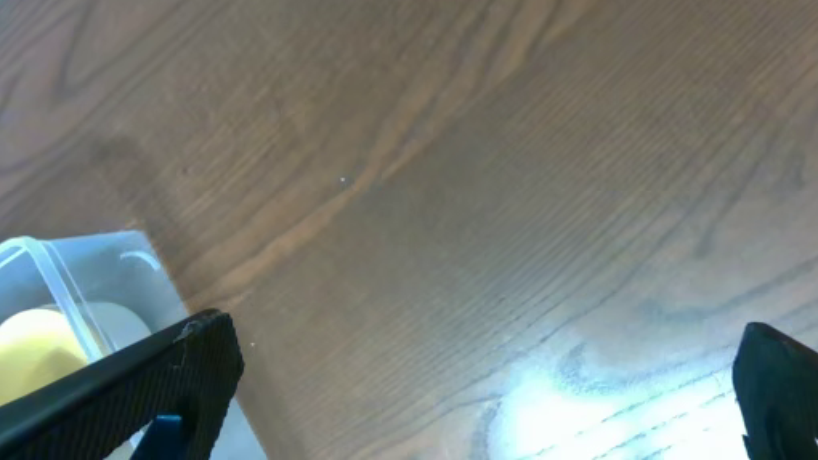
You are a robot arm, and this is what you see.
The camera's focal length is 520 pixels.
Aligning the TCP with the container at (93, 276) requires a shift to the left.
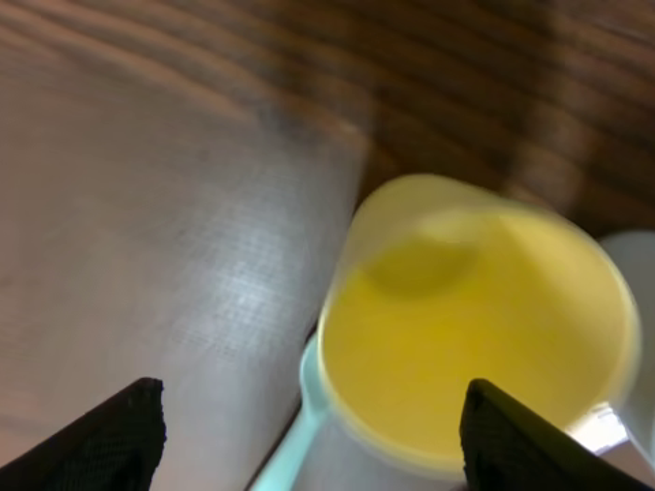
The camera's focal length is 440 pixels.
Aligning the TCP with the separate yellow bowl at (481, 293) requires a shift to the right.
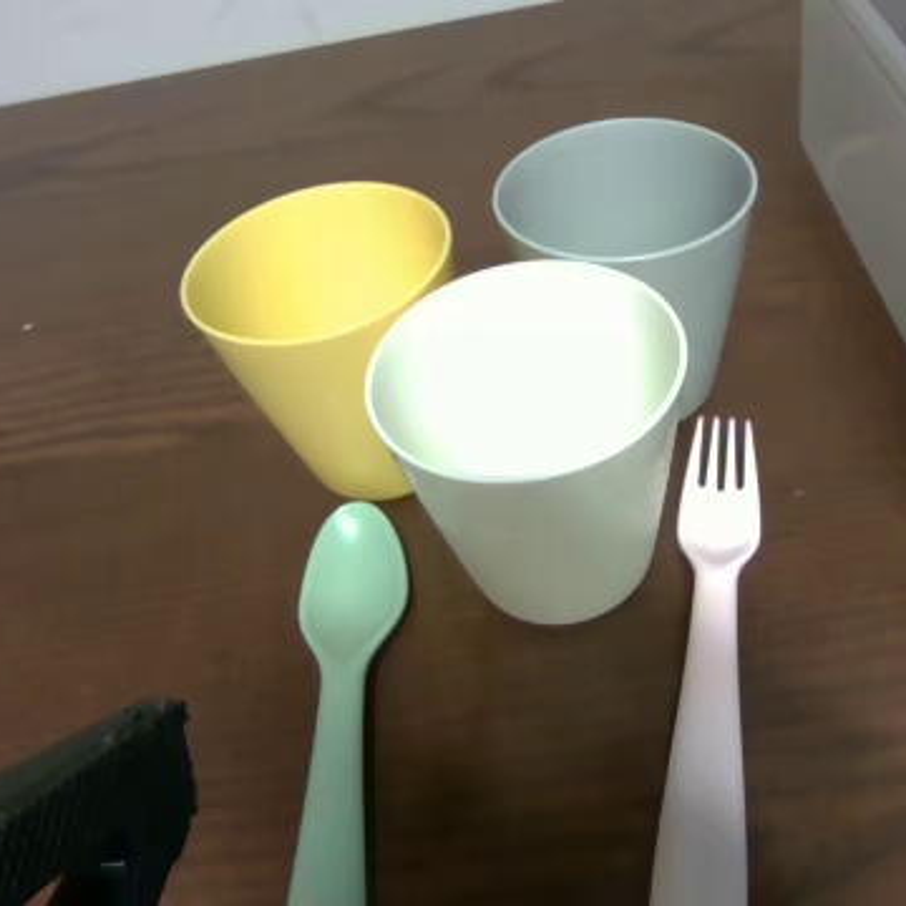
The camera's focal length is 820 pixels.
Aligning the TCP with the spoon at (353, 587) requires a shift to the left.
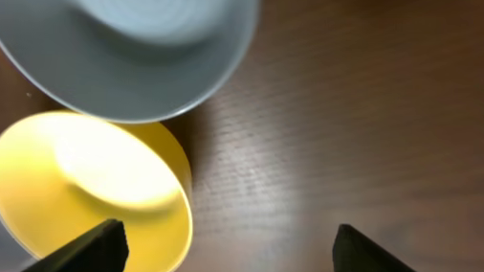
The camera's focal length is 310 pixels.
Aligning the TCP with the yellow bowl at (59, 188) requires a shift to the left.
